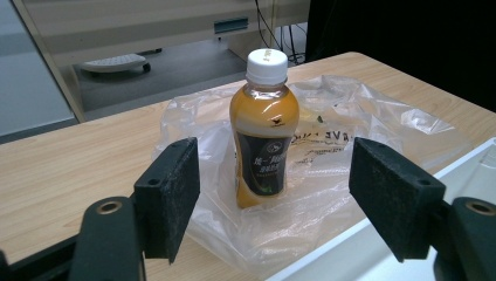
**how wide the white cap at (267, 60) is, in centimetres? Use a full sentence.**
The estimated width of the white cap at (267, 60) is 2.9 centimetres.

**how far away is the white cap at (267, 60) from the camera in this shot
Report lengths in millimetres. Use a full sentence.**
Measured from the camera, the white cap at (267, 60) is 181 millimetres away.

